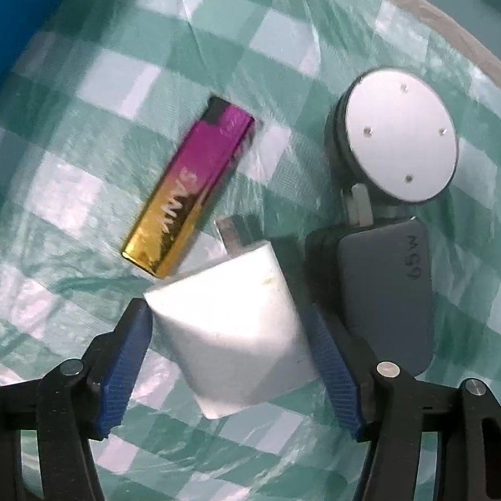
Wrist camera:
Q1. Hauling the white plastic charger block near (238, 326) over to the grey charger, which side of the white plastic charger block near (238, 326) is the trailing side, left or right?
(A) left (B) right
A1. (A)

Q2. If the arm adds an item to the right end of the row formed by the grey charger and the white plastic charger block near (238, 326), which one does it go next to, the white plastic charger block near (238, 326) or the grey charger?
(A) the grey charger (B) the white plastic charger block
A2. (A)

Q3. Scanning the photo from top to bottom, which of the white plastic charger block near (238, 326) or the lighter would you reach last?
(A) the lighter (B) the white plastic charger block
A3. (B)

